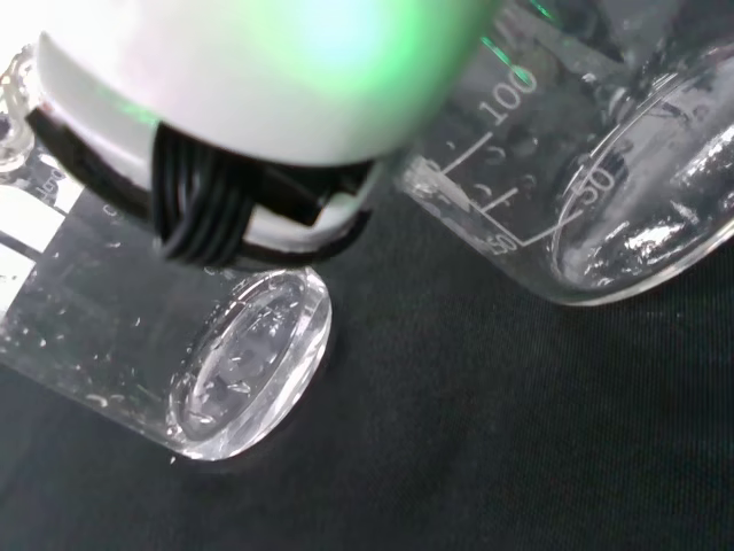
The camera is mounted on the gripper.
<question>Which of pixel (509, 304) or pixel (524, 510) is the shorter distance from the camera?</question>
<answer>pixel (524, 510)</answer>
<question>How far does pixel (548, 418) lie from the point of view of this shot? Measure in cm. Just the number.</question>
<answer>12.5</answer>
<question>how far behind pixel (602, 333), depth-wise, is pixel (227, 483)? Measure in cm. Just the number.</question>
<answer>5.5</answer>
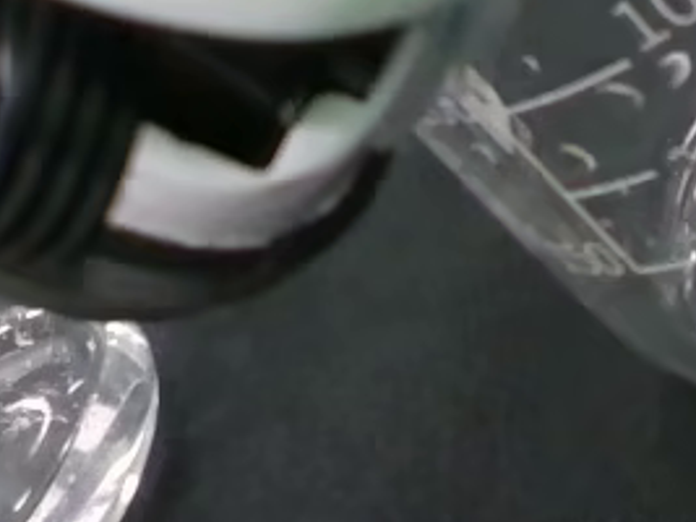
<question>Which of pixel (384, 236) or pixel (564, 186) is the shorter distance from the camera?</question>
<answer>pixel (564, 186)</answer>
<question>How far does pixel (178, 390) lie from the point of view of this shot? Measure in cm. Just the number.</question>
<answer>20.2</answer>
